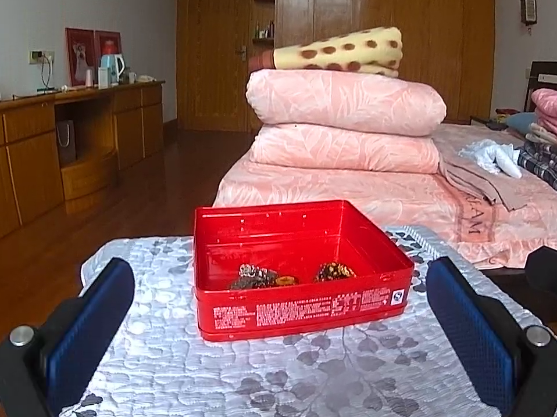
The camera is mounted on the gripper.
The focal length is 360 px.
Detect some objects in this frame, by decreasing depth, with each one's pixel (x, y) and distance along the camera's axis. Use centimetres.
framed wall picture: [107, 42], 268.8 cm
wooden cabinet: [128, 125], 243.0 cm
framed wall picture: [82, 56], 239.6 cm
wooden cabinet: [34, 161], 148.0 cm
pink folded quilt: [301, 146], 113.3 cm
pink folded quilt: [371, 103], 107.4 cm
red plastic box: [295, 239], 57.5 cm

